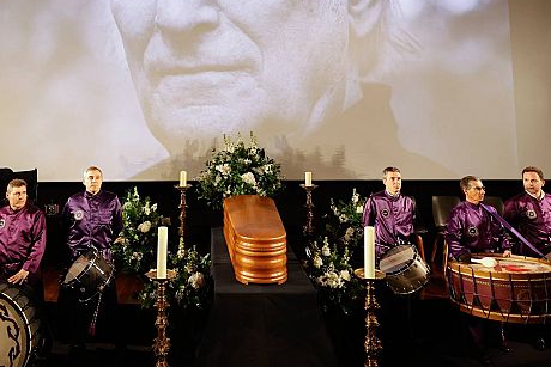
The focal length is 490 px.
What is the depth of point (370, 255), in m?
2.836
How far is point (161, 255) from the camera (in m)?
2.793
